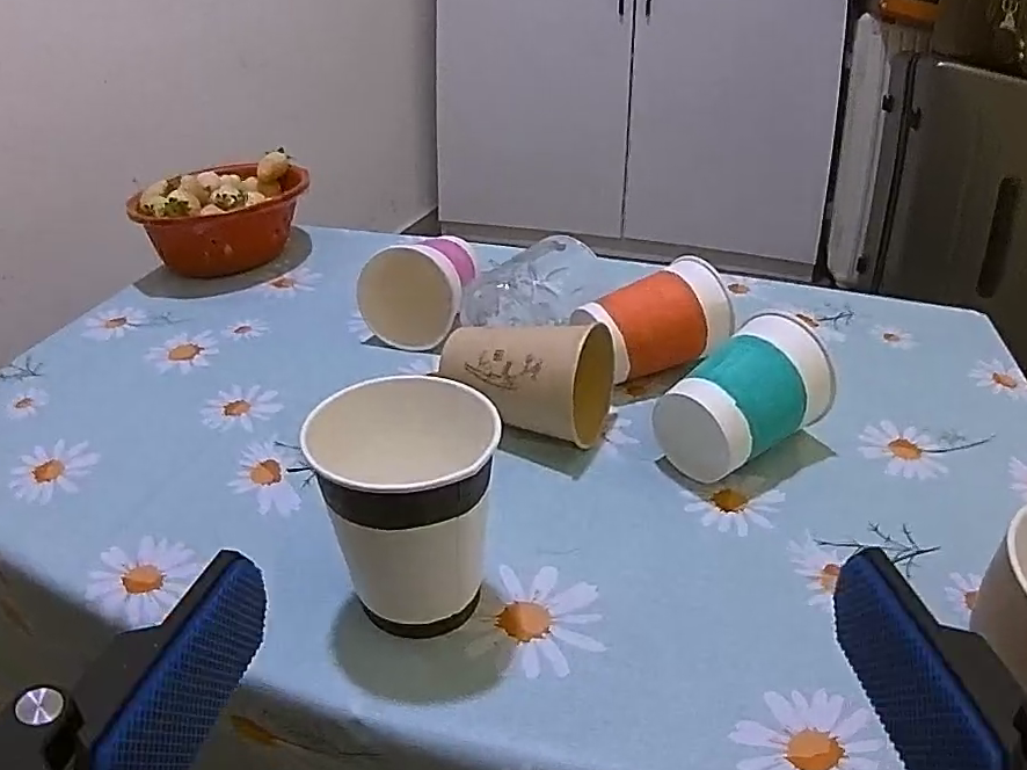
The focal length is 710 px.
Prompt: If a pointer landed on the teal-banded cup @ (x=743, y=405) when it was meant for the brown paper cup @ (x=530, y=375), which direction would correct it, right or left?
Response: left

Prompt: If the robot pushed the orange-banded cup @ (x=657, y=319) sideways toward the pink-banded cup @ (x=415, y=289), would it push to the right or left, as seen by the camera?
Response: left

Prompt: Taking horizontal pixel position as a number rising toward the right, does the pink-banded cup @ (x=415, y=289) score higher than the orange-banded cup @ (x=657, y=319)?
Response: no

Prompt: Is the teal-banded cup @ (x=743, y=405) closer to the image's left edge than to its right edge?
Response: no

